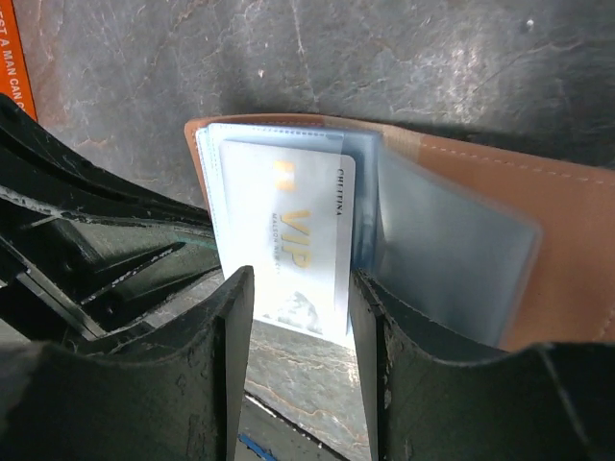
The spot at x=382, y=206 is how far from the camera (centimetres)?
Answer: 13.1 cm
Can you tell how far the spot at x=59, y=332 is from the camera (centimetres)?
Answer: 15.8 cm
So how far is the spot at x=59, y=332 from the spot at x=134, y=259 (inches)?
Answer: 1.7 in
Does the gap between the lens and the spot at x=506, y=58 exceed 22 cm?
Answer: No
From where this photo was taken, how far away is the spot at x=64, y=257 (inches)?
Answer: 6.1 in
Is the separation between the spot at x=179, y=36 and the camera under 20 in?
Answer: Yes
